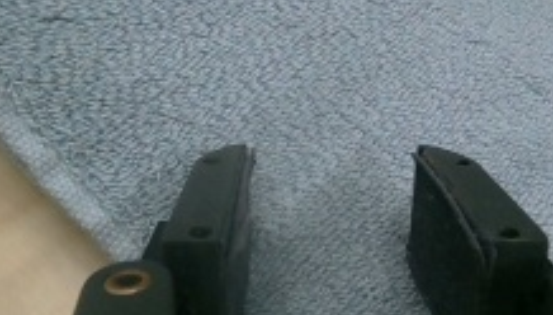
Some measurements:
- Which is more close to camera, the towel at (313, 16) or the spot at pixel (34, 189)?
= spot at pixel (34, 189)
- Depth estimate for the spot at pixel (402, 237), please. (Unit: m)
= 0.107
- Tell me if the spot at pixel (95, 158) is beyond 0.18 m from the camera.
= nope
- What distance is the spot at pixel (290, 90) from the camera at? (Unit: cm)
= 12.5
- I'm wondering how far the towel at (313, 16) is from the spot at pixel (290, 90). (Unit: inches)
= 1.2
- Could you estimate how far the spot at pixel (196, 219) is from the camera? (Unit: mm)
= 76
